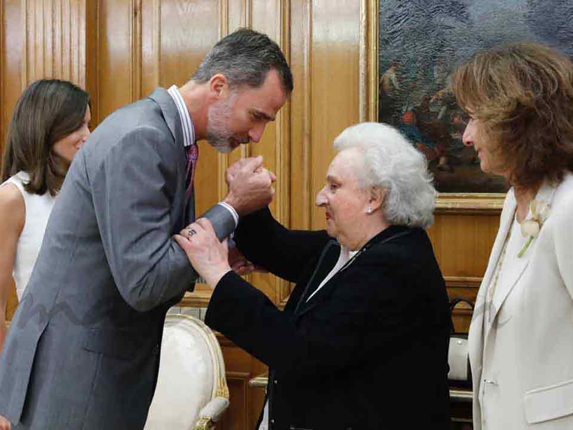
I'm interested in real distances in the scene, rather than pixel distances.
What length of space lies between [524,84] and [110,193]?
99cm

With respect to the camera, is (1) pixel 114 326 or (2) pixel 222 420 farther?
(2) pixel 222 420

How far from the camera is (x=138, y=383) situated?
1.94 meters

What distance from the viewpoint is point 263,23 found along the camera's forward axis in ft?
11.9

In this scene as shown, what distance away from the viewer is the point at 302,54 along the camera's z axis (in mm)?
3603

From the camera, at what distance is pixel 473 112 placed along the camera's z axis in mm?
1969

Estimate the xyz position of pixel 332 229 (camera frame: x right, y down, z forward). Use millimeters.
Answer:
(129, 42, 2254)

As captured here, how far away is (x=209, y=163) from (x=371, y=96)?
0.85 m

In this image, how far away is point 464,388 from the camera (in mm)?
2998

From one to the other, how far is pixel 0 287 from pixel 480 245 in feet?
6.38

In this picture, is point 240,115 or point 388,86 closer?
point 240,115

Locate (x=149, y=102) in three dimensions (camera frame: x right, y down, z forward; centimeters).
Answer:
(-32, -27, 187)

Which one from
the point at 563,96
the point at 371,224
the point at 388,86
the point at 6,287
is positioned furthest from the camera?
the point at 388,86

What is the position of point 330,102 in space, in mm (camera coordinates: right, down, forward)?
(196, -504, 3568)

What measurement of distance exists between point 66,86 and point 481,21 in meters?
1.70

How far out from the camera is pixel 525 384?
183cm

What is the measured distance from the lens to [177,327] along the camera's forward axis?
11.4 feet

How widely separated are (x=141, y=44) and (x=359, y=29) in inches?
43.3

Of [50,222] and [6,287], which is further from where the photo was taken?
[6,287]

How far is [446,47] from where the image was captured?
11.1 ft

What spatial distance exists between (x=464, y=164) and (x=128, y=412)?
1980 mm

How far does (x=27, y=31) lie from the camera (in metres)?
3.89

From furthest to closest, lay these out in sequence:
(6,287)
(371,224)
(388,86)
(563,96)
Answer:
(388,86)
(6,287)
(371,224)
(563,96)
